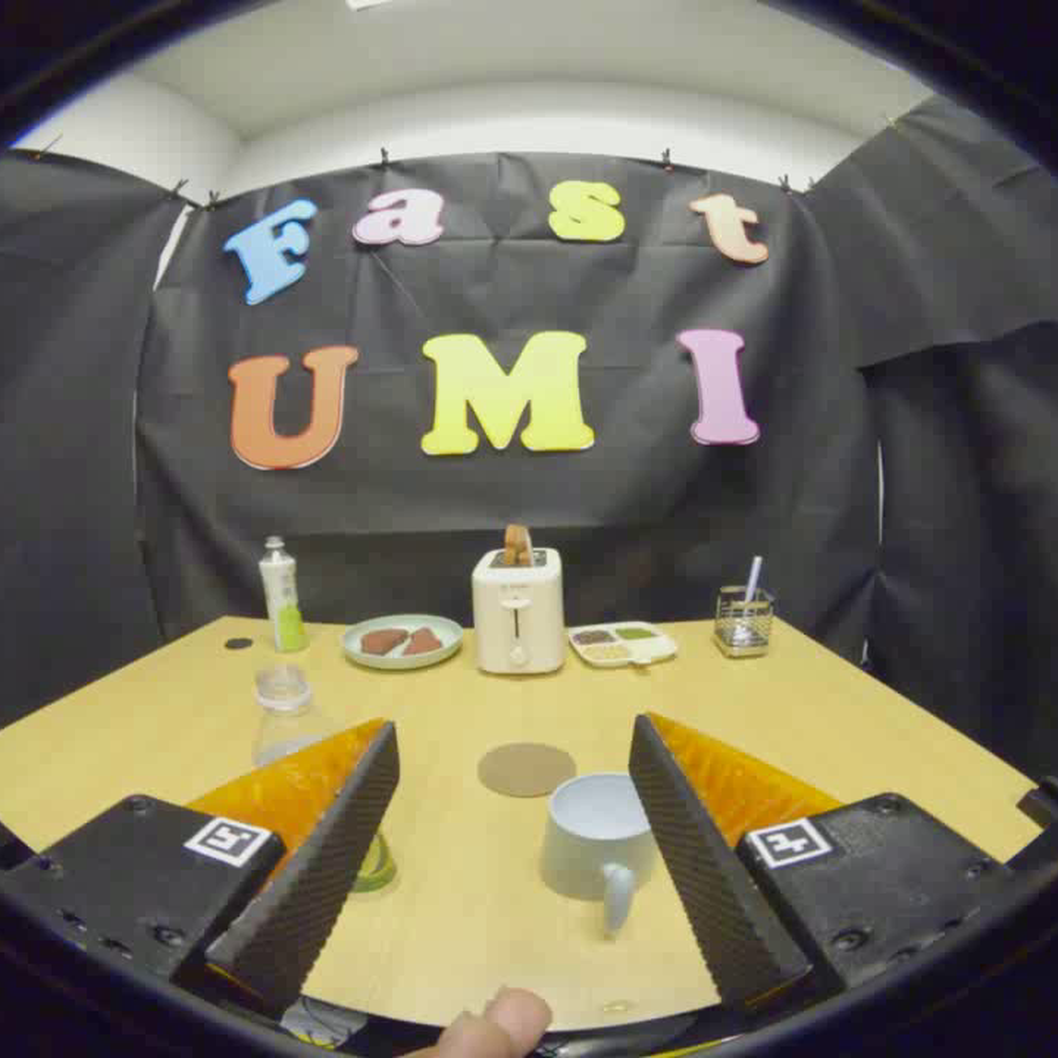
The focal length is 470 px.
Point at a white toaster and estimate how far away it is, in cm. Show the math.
Position in the image: (517, 610)
Edges: (473, 613), (561, 610)
Size in pixels = √((561 − 473)² + (613 − 610)²) = 88 px
True size ≈ 12.0 cm
Depth = focal length × true size ÷ size in pixels = 470 × 12.0 ÷ 88 = 64.1 cm
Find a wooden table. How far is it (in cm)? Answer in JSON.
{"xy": [157, 722], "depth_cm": 39.4}
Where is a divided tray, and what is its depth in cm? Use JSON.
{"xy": [623, 644], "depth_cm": 70.6}
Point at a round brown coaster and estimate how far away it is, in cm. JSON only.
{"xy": [525, 769], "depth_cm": 39.6}
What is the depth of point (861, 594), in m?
0.971
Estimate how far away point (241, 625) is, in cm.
82.9
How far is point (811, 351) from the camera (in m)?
0.925
